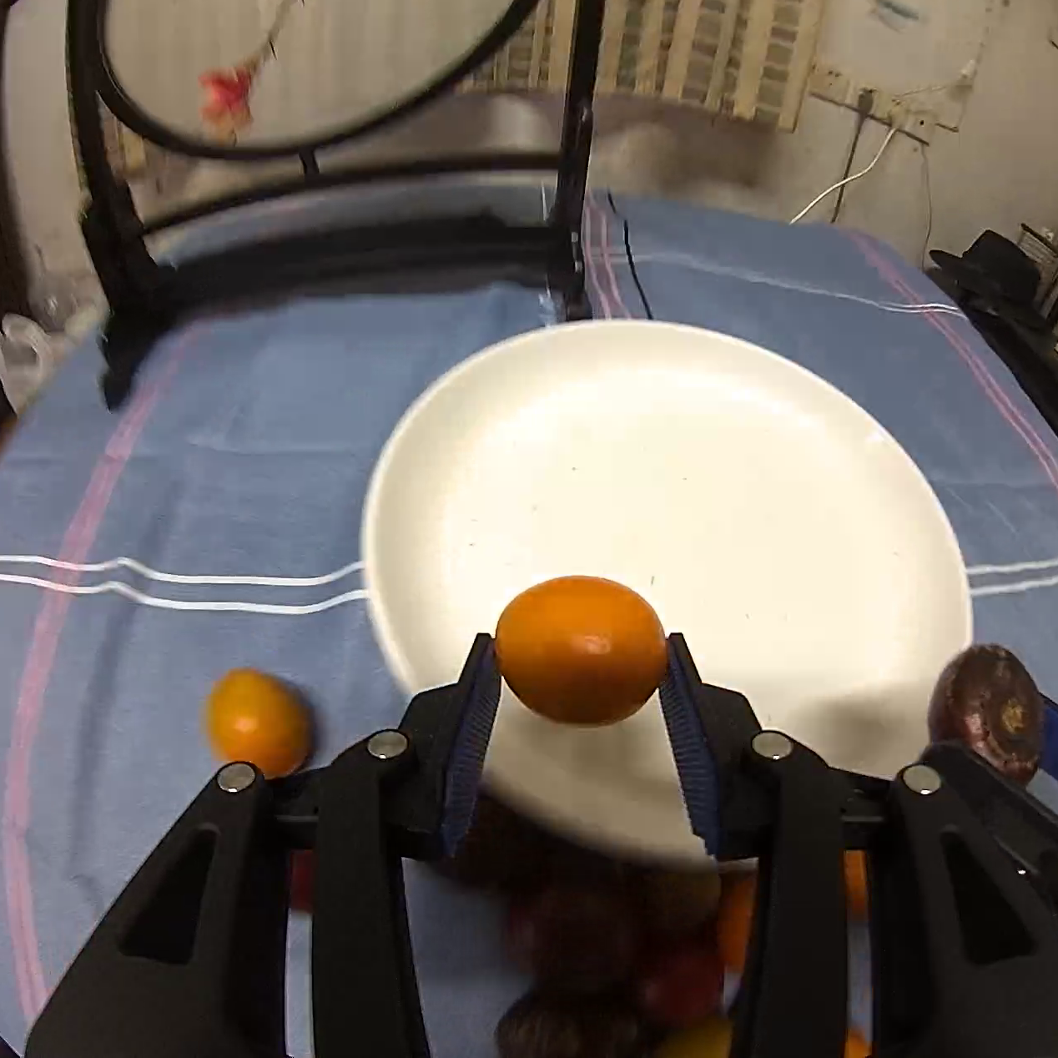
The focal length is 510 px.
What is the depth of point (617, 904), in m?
0.125
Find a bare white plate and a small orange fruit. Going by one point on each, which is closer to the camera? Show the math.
Bare white plate: at (668, 491), depth ~ 23.3 cm
Small orange fruit: at (580, 647), depth ~ 9.9 cm
Compare the depths: 9.9 < 23.3
Closer to the camera: small orange fruit
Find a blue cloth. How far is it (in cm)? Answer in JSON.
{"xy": [209, 491], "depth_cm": 21.2}
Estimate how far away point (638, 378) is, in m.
0.264
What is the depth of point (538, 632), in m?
0.103
